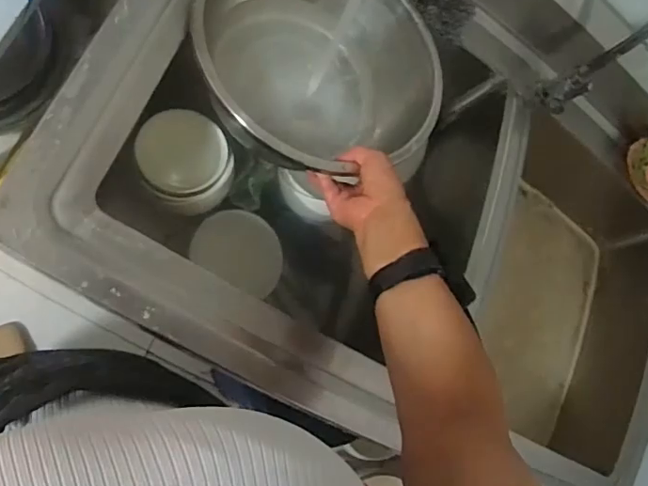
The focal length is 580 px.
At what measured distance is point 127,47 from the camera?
0.51 meters

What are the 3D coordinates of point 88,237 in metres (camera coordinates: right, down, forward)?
(-0.207, -0.003, 0.480)

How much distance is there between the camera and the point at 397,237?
498 millimetres

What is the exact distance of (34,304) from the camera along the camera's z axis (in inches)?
45.69

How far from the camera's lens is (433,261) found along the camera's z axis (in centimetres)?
48.2

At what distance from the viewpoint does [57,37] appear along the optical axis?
0.95m

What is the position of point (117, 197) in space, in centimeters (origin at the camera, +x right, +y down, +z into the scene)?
(-28.1, -6.0, 75.1)

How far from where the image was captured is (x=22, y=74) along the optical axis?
903mm

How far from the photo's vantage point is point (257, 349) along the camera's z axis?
0.53 m

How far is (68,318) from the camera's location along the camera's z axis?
1189 mm

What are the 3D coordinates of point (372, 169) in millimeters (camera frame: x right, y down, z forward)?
(47, -67, 548)

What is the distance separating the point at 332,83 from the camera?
71.1cm

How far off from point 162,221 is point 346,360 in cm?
29.7
